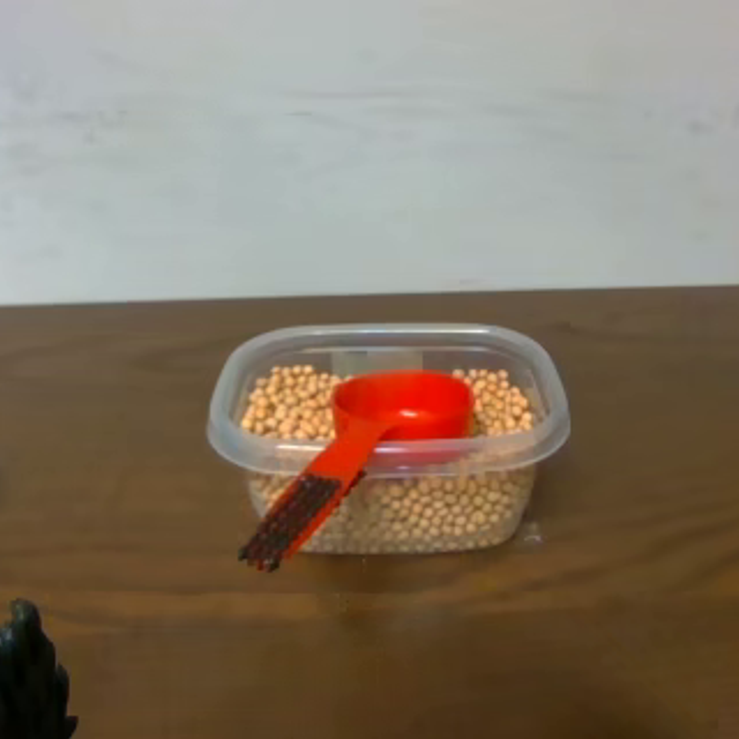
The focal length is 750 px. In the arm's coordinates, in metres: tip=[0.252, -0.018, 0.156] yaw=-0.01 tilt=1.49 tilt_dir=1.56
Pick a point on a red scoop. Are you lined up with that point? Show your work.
Red scoop: at (409, 405)
Spot straight below the gripper: below the image
Error right in the image ≈ -0.003 m
Error up in the image ≈ 0.227 m
Image right, in the arm's axes = (cos(yaw), sin(yaw)) = (cos(-0.01), sin(-0.01)) = (1.000, -0.010)
Image up, in the arm's axes = (-sin(yaw), cos(yaw)) = (0.010, 1.000)
Move = error right × image right + error up × image up = -0.003 × (1.000, -0.010) + 0.227 × (0.010, 1.000) = (-0.001, 0.227) m
New position = tip + move = (0.252, -0.018) + (-0.001, 0.227) = (0.251, 0.209) m
Length of the move = √((-0.001)² + 0.227²) = 0.227 m
Lined up (within 0.02 m)? 0.227 ≥ 0.02, so no
